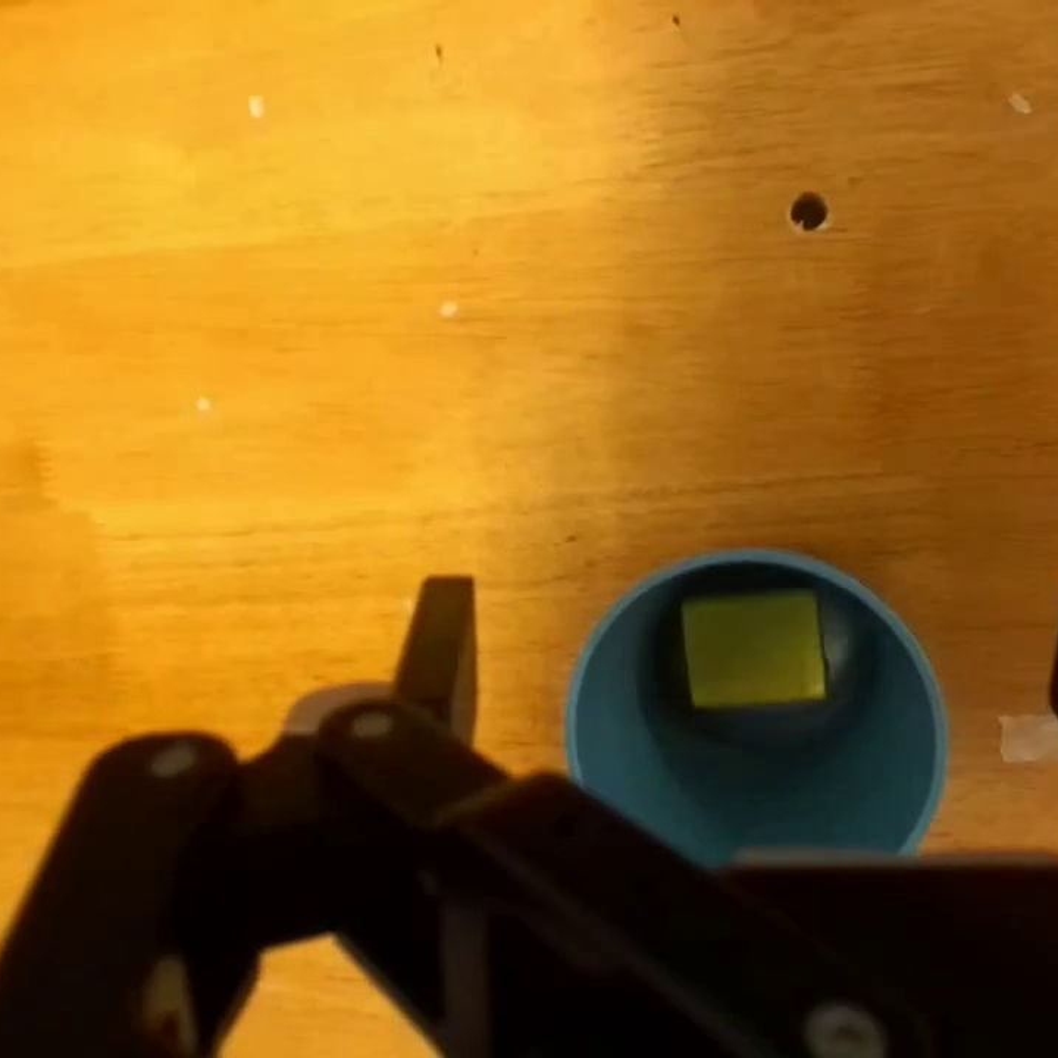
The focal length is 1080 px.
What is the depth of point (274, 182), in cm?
31.8
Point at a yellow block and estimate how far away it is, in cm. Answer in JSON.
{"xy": [754, 647], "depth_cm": 26.5}
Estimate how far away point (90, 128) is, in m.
0.33
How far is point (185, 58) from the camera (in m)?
0.32
